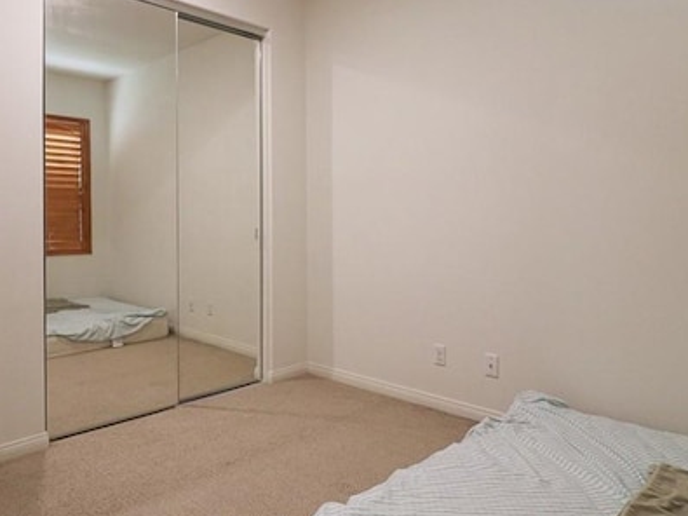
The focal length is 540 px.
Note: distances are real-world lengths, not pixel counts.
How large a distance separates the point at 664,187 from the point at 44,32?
2934mm

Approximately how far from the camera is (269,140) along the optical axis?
353 centimetres

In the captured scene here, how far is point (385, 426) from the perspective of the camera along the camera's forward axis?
2.90m

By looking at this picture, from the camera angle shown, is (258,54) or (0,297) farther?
(258,54)

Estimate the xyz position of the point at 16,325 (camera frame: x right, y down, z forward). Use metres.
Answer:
(-1.55, 0.32, 2.44)

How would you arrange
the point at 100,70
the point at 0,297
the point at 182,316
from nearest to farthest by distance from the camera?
the point at 0,297 < the point at 100,70 < the point at 182,316

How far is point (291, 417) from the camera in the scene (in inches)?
118

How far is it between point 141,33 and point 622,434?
3.08 meters

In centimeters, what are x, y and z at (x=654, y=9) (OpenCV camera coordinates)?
(131, -106, 234)

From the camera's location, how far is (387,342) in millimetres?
3387

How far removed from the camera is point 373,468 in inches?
95.6

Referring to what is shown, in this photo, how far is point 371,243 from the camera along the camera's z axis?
11.2ft

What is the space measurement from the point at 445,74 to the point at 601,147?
95 centimetres

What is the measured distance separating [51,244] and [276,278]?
4.72 ft

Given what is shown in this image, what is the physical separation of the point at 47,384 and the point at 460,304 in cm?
219

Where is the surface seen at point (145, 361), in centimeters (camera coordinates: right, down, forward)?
(-121, 63, 320)

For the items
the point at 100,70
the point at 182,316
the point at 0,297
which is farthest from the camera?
the point at 182,316

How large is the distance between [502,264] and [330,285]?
125cm

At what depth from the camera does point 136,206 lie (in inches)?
121

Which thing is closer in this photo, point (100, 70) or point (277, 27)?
point (100, 70)

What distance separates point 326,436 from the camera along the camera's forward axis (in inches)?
108

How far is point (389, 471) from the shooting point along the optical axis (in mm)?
2400

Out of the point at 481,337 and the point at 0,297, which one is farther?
the point at 481,337
